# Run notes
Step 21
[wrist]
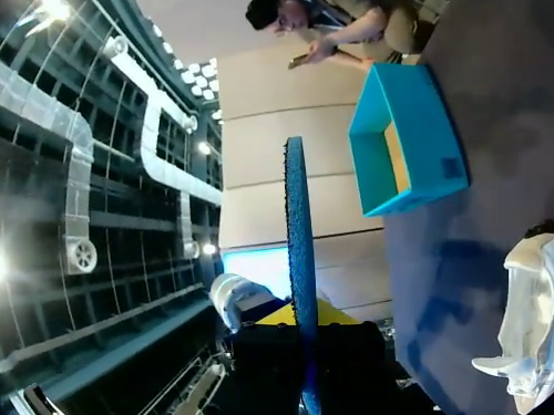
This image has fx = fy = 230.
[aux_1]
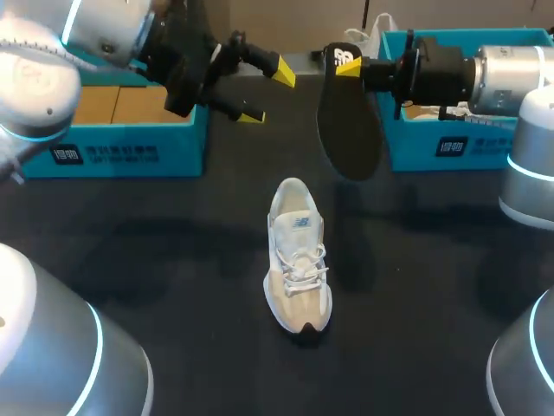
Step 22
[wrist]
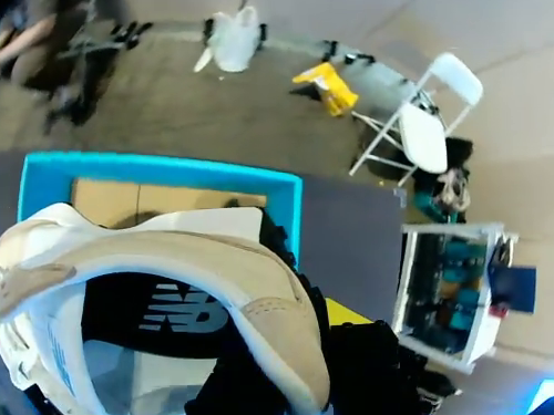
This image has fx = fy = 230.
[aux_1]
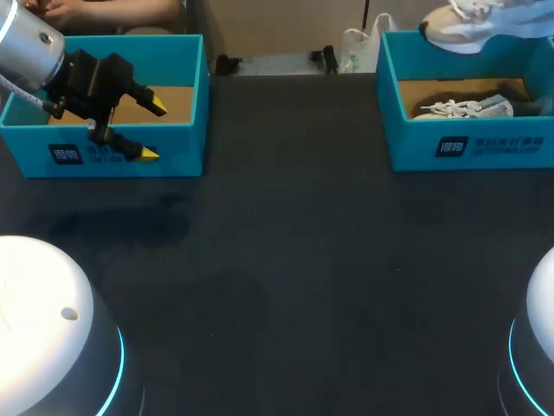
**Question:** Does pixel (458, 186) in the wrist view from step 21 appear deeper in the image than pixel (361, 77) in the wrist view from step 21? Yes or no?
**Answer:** no

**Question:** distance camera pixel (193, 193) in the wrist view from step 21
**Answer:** 6.45 m

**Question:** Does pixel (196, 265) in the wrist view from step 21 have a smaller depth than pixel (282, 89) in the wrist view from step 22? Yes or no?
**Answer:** no

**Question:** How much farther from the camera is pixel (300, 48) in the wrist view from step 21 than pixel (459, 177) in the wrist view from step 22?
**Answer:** 0.83 m

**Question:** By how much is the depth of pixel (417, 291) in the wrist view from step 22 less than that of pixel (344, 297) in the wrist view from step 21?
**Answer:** 0.79 m

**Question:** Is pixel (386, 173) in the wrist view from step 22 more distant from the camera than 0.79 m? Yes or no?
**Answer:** yes

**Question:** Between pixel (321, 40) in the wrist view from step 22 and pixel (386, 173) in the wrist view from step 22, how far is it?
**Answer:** 1.09 m

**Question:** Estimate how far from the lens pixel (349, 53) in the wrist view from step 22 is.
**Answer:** 1.37 m

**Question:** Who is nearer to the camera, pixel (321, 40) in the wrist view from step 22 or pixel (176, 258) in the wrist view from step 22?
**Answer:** pixel (176, 258) in the wrist view from step 22

